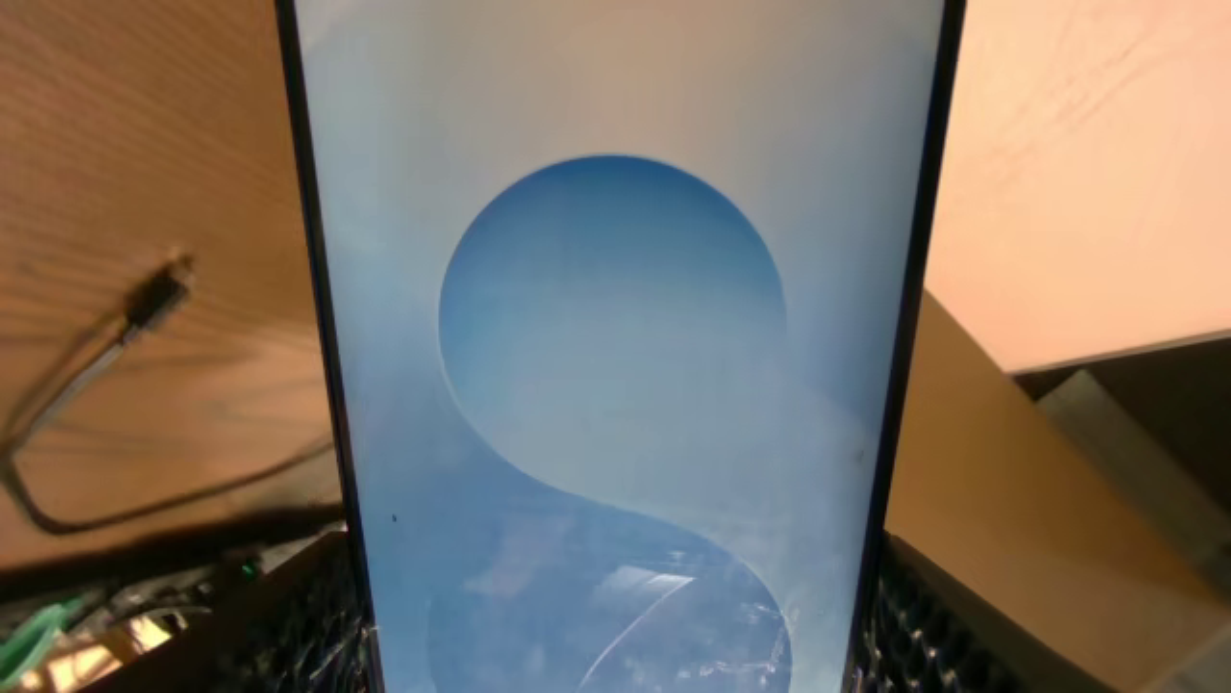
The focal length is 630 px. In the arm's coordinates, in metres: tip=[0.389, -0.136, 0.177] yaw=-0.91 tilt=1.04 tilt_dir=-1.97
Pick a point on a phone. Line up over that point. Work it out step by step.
Phone: at (618, 179)
Spot straight below the gripper: (614, 568)
Gap right in the picture ≈ 0.031 m
Gap up in the picture ≈ 0.032 m
Picture right, in the arm's axes = (cos(yaw), sin(yaw)) = (cos(-0.91), sin(-0.91)) = (0.614, -0.790)
Picture up, in the arm's axes = (-sin(yaw), cos(yaw)) = (0.790, 0.614)
Move = gap right * picture right + gap up * picture up = 0.031 * (0.614, -0.790) + 0.032 * (0.790, 0.614) = (0.044, -0.005) m
Target = tip + move = (0.389, -0.136) + (0.044, -0.005) = (0.433, -0.141) m
Length of the move = sqrt(0.044^2 + (-0.005)^2) = 0.044 m
Lined up before moving (within 0.02 m)? 0.044 >= 0.02, so no
